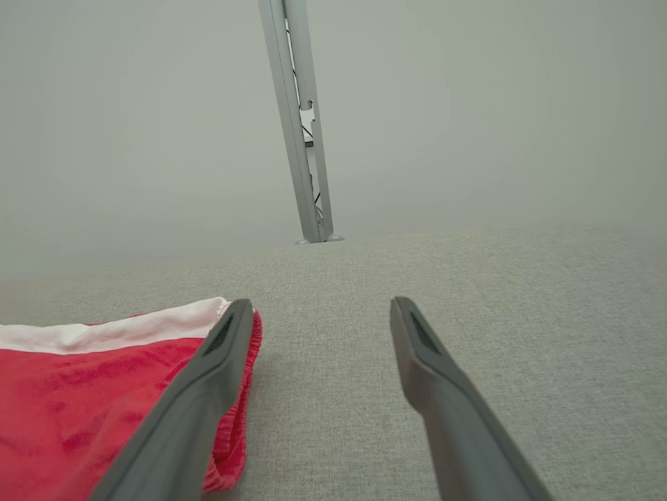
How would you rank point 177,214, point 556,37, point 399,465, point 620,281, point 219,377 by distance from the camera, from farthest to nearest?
1. point 177,214
2. point 556,37
3. point 620,281
4. point 399,465
5. point 219,377

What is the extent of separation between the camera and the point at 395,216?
2.354ft

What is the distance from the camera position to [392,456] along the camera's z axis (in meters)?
0.177

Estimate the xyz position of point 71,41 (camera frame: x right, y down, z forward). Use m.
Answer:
(-0.444, -0.355, 0.546)

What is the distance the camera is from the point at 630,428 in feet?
0.589

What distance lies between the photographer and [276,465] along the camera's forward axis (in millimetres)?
177

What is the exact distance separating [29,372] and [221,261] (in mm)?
214

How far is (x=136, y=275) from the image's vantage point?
0.401 meters

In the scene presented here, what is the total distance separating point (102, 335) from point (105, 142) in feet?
1.743

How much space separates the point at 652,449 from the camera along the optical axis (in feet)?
0.553

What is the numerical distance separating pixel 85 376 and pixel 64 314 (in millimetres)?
162

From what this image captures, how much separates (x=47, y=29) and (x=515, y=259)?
0.785 m

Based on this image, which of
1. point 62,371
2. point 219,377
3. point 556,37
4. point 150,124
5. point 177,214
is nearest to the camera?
point 219,377

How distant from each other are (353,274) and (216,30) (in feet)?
1.575

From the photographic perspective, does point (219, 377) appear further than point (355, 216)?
No

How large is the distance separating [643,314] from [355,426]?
0.760 ft

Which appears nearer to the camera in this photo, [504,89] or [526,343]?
[526,343]

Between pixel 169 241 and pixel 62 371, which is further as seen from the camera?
pixel 169 241

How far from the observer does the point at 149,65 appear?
22.37 inches

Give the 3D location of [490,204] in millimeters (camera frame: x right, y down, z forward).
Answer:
(310, -89, 698)

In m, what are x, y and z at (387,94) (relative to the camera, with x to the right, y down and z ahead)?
(0.093, -0.269, 0.600)

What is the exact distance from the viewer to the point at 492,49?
22.16 inches

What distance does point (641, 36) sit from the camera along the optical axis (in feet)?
1.794
